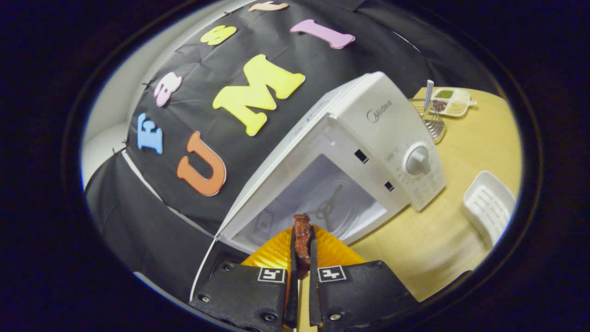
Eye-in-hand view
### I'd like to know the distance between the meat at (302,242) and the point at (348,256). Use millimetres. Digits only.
39

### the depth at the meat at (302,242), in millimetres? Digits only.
105

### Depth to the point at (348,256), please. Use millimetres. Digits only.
81

